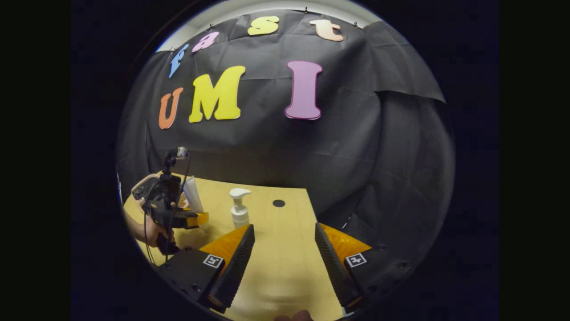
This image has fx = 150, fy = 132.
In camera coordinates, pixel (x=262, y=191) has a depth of sixty-eight centimetres.
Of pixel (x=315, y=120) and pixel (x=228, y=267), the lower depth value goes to pixel (x=228, y=267).
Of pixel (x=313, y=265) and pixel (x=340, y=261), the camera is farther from pixel (x=313, y=265).
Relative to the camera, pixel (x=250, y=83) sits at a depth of fifty-four centimetres.
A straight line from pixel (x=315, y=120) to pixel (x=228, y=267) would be sixty-six centimetres long.
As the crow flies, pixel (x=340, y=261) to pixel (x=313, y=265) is thirty-one centimetres.
